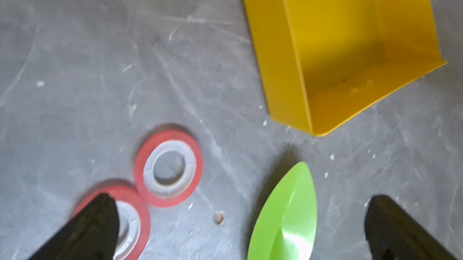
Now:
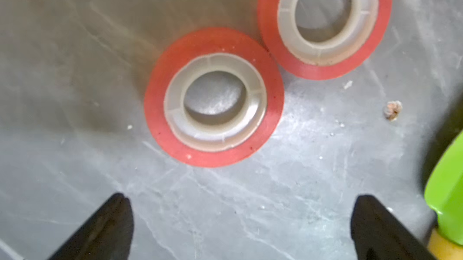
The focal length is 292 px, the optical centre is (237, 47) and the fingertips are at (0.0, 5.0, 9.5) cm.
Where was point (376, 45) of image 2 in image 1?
[199, 181]
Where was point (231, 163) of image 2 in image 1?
out of view
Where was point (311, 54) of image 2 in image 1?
[164, 192]
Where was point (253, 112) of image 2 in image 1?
[133, 236]
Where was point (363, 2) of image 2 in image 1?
[189, 160]
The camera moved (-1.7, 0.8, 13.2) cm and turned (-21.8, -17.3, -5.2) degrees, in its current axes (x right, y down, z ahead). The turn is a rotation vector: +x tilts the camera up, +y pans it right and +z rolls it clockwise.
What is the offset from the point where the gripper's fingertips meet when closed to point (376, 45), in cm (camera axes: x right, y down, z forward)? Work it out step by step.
In image 1: (199, 181)
Lens distortion: small
Corrected for the turn = (199, 181) rotated by (21.8, 17.3, 5.2) degrees = (282, 61)
Disparity in x = 282 - 376 = -94 px
Pixels from centre = 282 - 237 = 45 px
Depth = (focal length * move right - pixels from centre * move ahead) / disparity = (292 * (-1.7) - 45 * 13.2) / (-94) = (-496.4 - 594) / (-94) = -1090.4 / (-94) = 11.6 cm
Right of the camera = (x - centre x) * depth / focal length = (376 - 237) * 11.6 / 292 = 5.5 cm
Down from the camera = (y - centre y) * depth / focal length = (45 - 47) * 11.6 / 292 = -0.1 cm
Offset = (right, down, depth) - fingertips = (5.5, -0.1, 11.6) - (0.0, 5.0, 9.5) = (5.5, -5.1, 2.1) cm
Between the fingers? no
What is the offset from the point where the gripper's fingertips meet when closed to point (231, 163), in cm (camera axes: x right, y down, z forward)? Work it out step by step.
In image 1: out of view, so can't triangulate
Depth by eye ≈ 12.2 cm
Right of the camera ≈ -0.2 cm
Down from the camera ≈ 4.6 cm
Offset = (right, down, depth) - fingertips = (-0.2, 4.6, 12.2) - (0.0, 5.0, 9.5) = (-0.2, -0.4, 2.7) cm
Between the fingers? no
